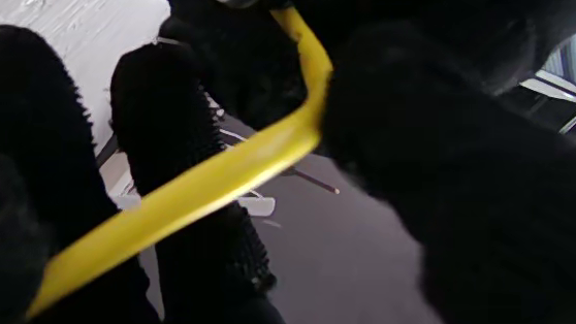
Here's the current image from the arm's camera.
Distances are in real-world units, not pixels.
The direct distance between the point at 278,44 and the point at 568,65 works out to 75.0in.
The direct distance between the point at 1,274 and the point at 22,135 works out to 1.4in.
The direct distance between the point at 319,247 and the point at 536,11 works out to 27.8in.
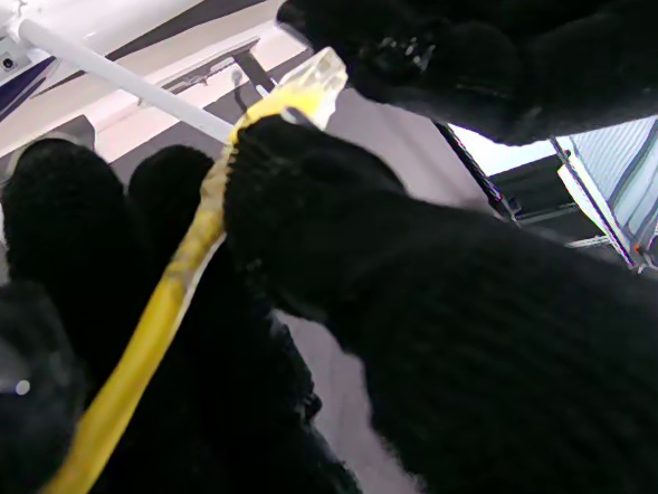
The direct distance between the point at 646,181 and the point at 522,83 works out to 78.7in.
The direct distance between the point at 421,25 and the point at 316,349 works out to 25.9in.
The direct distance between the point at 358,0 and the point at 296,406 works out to 3.3in.
